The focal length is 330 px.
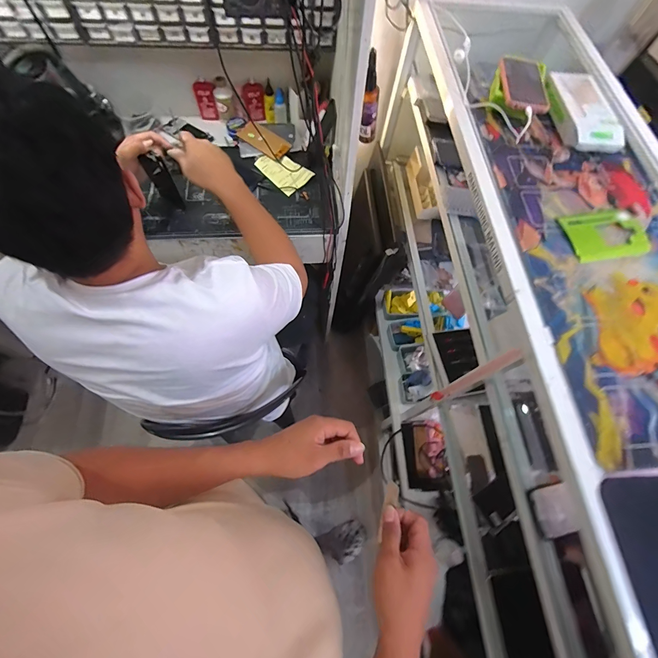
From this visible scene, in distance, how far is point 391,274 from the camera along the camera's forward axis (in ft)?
3.60

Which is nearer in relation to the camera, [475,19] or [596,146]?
[596,146]

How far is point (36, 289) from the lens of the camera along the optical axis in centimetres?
47.1

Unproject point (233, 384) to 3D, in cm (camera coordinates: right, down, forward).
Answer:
(-18.3, 10.6, 62.4)

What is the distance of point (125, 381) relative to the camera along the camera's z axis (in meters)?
0.55

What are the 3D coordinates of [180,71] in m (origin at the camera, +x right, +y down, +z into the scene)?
(-0.401, -0.696, 0.883)

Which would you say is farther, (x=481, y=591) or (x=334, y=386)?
(x=334, y=386)

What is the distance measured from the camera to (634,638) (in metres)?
0.33

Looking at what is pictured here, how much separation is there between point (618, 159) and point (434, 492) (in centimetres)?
96.1

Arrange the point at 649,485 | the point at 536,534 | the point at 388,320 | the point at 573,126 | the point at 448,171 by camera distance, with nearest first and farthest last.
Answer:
the point at 649,485 → the point at 536,534 → the point at 573,126 → the point at 448,171 → the point at 388,320

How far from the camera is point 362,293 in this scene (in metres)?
1.18

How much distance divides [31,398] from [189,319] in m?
1.23

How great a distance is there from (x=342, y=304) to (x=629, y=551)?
1210 mm

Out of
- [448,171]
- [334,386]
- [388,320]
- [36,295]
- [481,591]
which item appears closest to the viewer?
[36,295]

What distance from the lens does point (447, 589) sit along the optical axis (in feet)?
2.96

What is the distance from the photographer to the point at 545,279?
489 mm

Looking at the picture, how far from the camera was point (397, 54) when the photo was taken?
0.89 meters

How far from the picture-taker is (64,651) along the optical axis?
0.15 metres

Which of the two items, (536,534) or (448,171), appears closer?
(536,534)

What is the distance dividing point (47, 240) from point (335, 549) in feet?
4.05

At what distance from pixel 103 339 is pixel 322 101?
844 millimetres

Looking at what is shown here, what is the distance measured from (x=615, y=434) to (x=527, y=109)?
55.3cm

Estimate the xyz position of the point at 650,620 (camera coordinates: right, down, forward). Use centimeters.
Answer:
(32.8, 29.8, 33.4)
